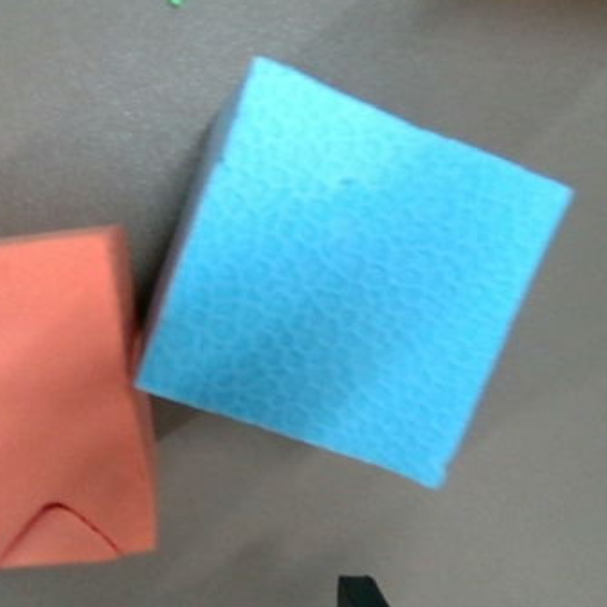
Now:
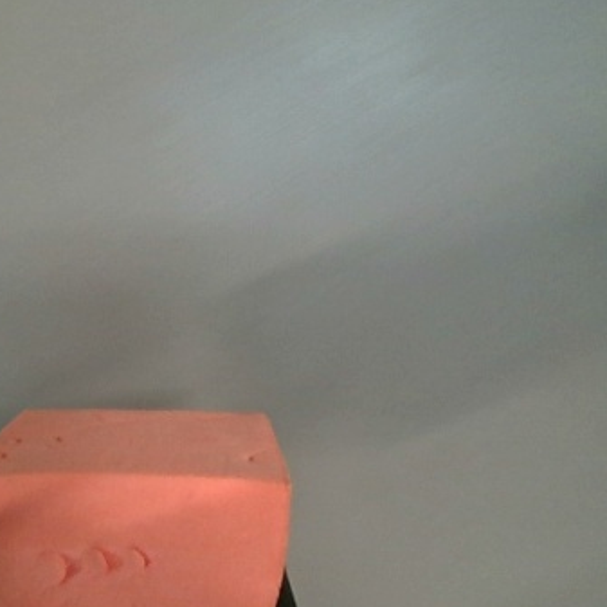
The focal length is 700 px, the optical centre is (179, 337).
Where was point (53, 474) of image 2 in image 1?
moved
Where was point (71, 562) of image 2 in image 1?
moved
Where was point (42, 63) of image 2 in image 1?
out of view
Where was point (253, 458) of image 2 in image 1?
moved
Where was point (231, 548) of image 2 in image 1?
moved
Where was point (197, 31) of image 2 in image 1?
out of view
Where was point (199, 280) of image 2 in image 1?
out of view
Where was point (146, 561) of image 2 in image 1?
moved
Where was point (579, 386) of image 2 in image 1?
out of view
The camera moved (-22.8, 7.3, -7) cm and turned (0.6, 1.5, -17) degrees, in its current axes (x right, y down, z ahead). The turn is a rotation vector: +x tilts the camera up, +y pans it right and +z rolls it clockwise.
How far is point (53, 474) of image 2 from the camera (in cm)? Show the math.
In image 1: it moved, so can't triangulate
Depth by eye: about 11.9 cm
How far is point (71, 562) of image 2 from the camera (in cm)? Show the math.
In image 1: it moved, so can't triangulate
Depth by eye: about 12.1 cm
